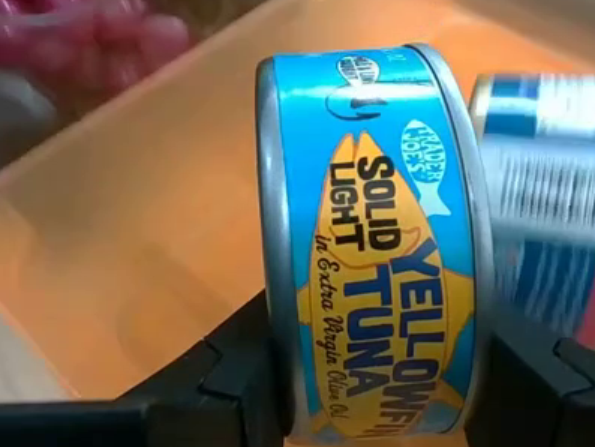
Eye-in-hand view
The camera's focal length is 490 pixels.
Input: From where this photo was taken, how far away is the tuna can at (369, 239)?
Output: 7.1 cm.
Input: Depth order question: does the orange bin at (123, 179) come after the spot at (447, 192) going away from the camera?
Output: Yep.
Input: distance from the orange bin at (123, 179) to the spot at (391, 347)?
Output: 11.0 cm.
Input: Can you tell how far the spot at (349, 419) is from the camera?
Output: 8.1 cm.
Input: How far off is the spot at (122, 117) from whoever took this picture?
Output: 14.4 cm.
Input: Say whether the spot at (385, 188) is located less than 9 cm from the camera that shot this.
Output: Yep.
